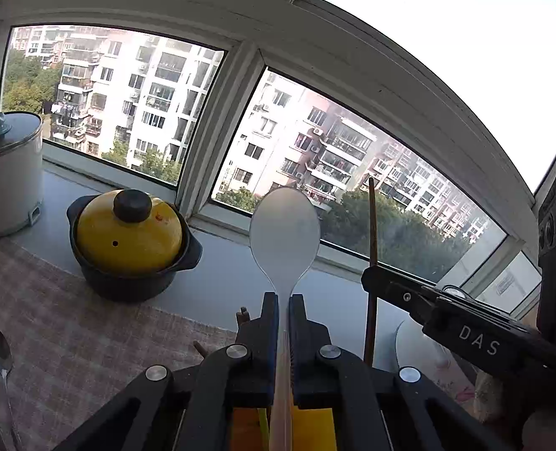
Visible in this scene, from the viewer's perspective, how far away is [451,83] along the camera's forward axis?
36.8 centimetres

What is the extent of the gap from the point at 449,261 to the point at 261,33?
2.442ft

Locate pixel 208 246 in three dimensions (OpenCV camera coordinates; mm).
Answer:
(-125, 37, 449)

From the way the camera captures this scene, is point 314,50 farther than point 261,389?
Yes

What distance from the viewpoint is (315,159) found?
470 mm

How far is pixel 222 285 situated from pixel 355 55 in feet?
1.328

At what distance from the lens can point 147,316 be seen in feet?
0.947

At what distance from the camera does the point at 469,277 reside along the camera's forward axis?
686 millimetres

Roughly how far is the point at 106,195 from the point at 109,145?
0.227 meters

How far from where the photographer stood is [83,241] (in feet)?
0.777

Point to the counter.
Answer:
[71, 348]

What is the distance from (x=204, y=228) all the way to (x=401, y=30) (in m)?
0.529

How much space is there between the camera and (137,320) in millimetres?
276

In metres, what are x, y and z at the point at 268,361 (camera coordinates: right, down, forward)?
(-0.003, 0.042, 0.073)

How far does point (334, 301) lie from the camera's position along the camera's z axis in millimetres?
485

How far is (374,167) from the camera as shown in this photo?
0.477 metres

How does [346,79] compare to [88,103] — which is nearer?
[346,79]

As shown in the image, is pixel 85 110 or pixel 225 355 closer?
pixel 225 355
